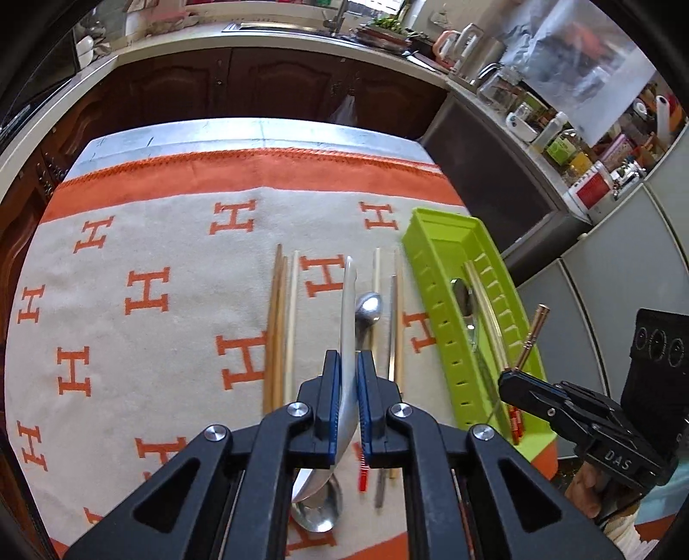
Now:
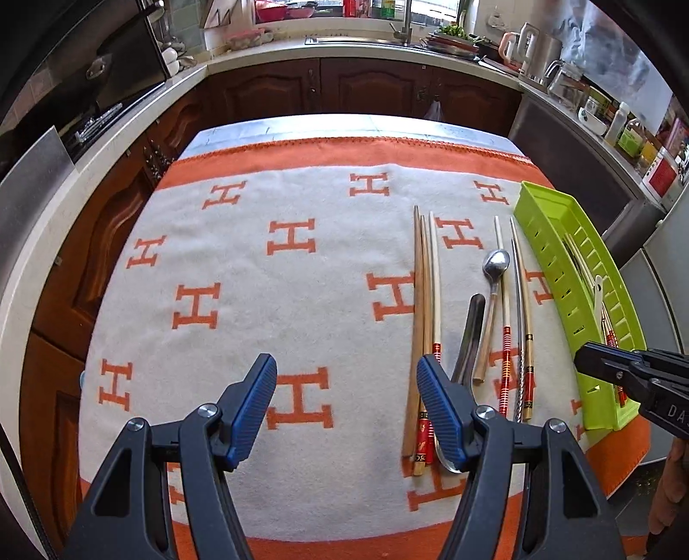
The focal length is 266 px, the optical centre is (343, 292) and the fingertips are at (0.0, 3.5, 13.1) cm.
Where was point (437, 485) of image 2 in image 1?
[303, 536]
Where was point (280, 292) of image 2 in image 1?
[137, 359]
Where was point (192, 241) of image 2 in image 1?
[64, 294]
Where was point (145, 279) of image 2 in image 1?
[32, 337]
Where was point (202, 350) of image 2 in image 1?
[84, 418]
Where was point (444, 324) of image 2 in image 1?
[295, 388]
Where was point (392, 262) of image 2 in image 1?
[244, 321]
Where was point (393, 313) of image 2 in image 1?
[242, 380]
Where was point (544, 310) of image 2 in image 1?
[421, 360]
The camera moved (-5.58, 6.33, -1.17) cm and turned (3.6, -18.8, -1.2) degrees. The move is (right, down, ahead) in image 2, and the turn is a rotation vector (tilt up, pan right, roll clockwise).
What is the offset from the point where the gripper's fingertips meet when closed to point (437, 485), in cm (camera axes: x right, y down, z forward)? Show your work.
Same point in image 1: (303, 536)
Lens distortion: too large to triangulate
Estimated depth ≈ 14.0 cm
Right of the camera ≈ 6.6 cm
Down from the camera ≈ 13.4 cm
Offset = (right, down, depth) - fingertips = (6.6, 13.4, 14.0) - (0.0, 3.5, 13.1) = (6.6, 9.9, 0.9) cm
Between the fingers? no
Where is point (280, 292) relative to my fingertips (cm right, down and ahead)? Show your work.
Same point in image 1: (137, 359)
Lens distortion: too large to triangulate
Estimated depth ≈ 21.6 cm
Right of the camera = (x - centre x) × depth / focal length = (280 - 343) × 21.6 / 266 = -5.1 cm
Down from the camera = (y - centre y) × depth / focal length = (292 - 292) × 21.6 / 266 = 0.0 cm
Offset = (right, down, depth) - fingertips = (-5.1, 0.0, 21.6) - (0.0, 3.5, 13.1) = (-5.1, -3.5, 8.5) cm
Between the fingers? no
